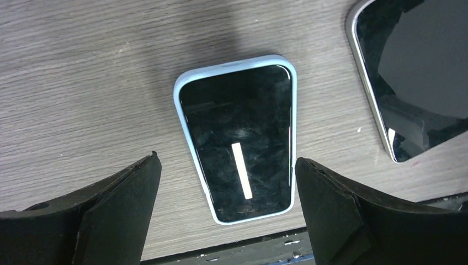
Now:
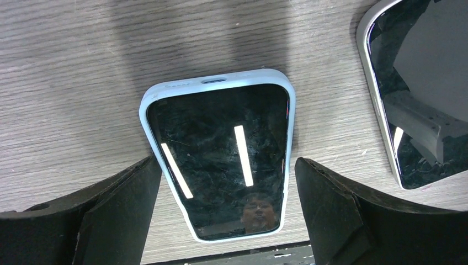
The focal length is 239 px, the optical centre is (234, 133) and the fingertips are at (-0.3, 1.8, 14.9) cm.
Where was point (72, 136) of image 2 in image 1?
[116, 120]
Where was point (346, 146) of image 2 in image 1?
[344, 123]
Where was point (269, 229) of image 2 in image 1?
[281, 207]
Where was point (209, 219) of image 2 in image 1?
[228, 198]
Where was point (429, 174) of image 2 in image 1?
[415, 146]
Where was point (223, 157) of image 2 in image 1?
[240, 133]
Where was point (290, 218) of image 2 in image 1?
[298, 200]
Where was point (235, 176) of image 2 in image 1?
[250, 152]
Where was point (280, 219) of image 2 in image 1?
[290, 197]
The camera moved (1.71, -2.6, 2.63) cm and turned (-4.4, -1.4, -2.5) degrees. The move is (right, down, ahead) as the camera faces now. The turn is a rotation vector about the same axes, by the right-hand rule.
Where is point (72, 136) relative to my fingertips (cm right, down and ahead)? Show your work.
Same point in image 1: (116, 120)
Lens distortion: small
Without the rotation = (116, 120) rotated by (4.4, 1.4, 2.5) degrees = (123, 97)
Disparity in x = 123 - 72 = 51 px
Pixels from centre = 123 - 234 = -111 px
Depth = (focal length * move right - pixels from centre * move ahead) / disparity = (239 * 1.71 - (-111) * 2.63) / 51 = (408.69 - (-291.93)) / 51 = 700.62 / 51 = 13.7 cm
Right of the camera = (x - centre x) * depth / focal length = (72 - 234) * 13.7 / 239 = -9.3 cm
Down from the camera = (y - centre y) * depth / focal length = (136 - 133) * 13.7 / 239 = 0.2 cm
From the fingertips = (right, down, depth) - fingertips = (-9.3, 0.2, 13.7) - (-0.3, 1.8, 14.9) = (-9.0, -1.6, -1.2) cm
Between the fingers? no
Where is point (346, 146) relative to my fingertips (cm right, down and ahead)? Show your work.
Same point in image 1: (344, 123)
Lens distortion: small
Without the rotation = (344, 123) rotated by (4.4, 1.4, 2.5) degrees = (353, 109)
Disparity in y = 109 - 146 = -37 px
Pixels from centre = 109 - 133 = -24 px
Depth = (focal length * move down - pixels from centre * move ahead) / disparity = (239 * (-2.6) - (-24) * 2.63) / (-37) = (-621.4 - (-63.12)) / (-37) = -558.28 / (-37) = 15.1 cm
Right of the camera = (x - centre x) * depth / focal length = (346 - 234) * 15.1 / 239 = 7.1 cm
Down from the camera = (y - centre y) * depth / focal length = (146 - 133) * 15.1 / 239 = 0.8 cm
From the fingertips = (right, down, depth) - fingertips = (7.1, 0.8, 15.1) - (-0.3, 1.8, 14.9) = (7.4, -1.0, 0.2) cm
Between the fingers? no
